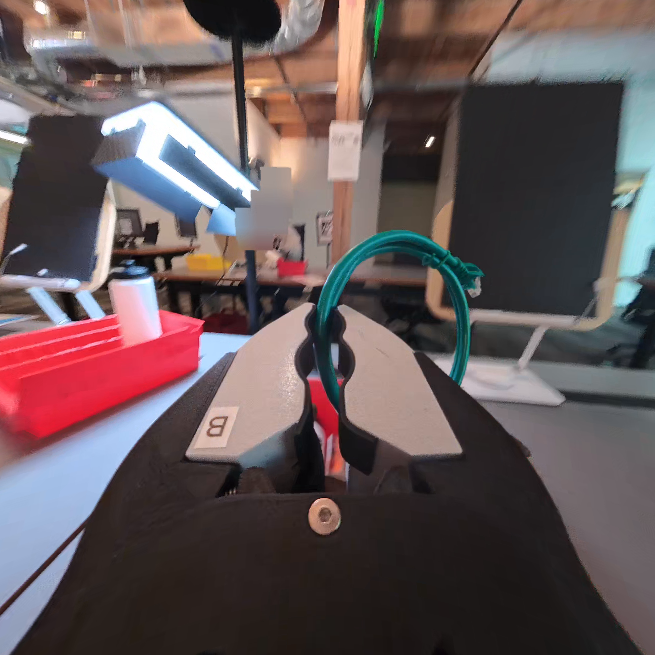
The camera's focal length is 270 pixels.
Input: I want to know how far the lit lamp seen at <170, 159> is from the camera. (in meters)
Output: Close to 0.478 meters.
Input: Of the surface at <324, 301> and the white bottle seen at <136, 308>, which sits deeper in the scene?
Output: Probably the white bottle seen at <136, 308>.
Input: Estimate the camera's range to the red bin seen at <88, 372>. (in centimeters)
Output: Estimated at 42.6 centimeters.
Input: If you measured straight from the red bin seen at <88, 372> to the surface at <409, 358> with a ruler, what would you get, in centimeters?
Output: Best guess: 52.2 centimeters.
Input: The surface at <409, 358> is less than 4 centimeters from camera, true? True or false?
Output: false
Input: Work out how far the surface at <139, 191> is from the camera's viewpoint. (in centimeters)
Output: Approximately 64.4 centimeters.
